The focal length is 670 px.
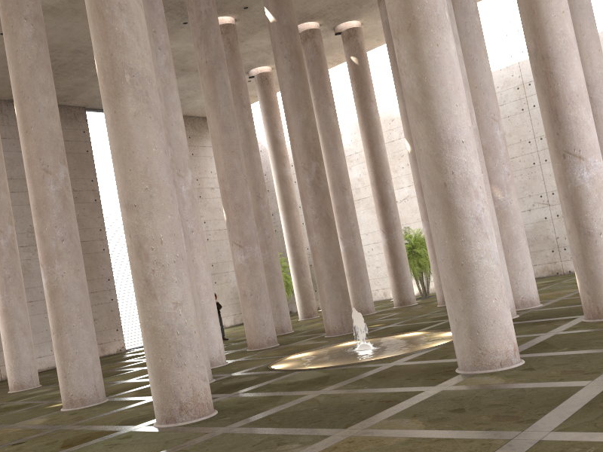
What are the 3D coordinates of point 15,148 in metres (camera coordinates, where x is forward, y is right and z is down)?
(25.42, -11.04, -3.01)

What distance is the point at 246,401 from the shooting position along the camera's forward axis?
957 cm

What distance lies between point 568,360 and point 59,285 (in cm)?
871

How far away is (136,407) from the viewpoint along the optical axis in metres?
10.9

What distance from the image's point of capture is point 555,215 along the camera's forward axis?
2538cm

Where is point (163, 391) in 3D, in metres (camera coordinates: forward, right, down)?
(8.73, -1.83, 2.19)

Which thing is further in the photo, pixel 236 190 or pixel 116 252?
pixel 116 252

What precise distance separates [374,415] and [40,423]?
657cm

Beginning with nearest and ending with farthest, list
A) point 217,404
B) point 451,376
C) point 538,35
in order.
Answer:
1. point 451,376
2. point 217,404
3. point 538,35

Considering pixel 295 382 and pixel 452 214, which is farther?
pixel 295 382

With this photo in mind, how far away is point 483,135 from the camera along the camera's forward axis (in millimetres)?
15886

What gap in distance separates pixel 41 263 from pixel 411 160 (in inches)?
495

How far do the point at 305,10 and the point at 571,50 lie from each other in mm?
12647

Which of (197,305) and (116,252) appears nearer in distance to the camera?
(197,305)

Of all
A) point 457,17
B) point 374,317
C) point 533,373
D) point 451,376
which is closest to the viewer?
point 533,373

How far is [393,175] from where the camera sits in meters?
29.7

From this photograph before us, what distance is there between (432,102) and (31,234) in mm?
20396

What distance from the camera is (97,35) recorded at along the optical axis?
9174 millimetres

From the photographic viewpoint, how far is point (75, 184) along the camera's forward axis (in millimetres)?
27111

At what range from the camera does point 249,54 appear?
2587cm

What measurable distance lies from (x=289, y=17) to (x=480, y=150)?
669cm

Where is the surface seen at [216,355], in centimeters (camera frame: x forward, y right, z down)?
(1499, -192, 294)

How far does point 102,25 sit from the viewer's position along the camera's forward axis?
9.13 metres
